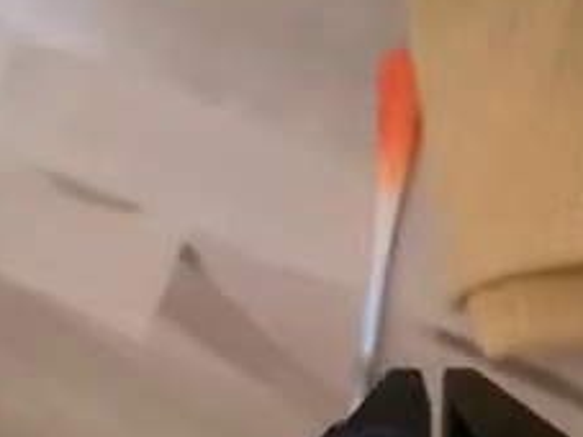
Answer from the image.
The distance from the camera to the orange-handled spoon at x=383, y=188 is 274 millimeters.
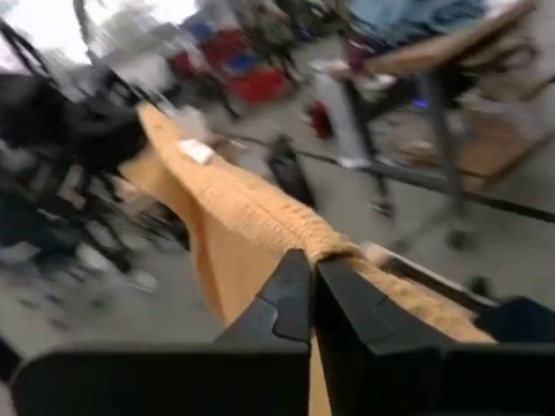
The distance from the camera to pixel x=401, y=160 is 1998 millimeters.
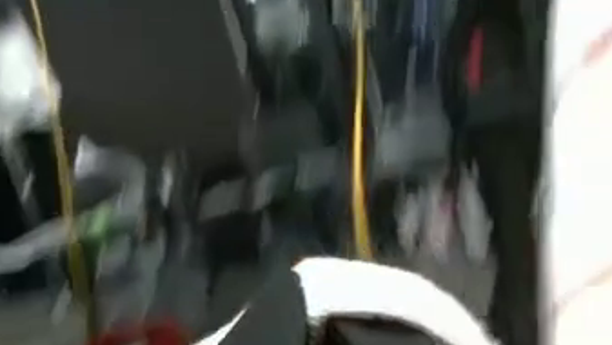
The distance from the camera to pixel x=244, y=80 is 3142 millimeters.
